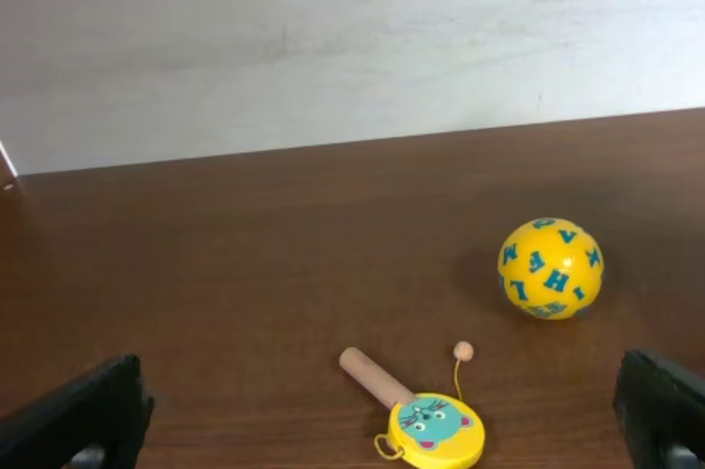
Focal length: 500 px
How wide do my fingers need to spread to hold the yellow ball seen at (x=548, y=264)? Roughly 2.5 inches.
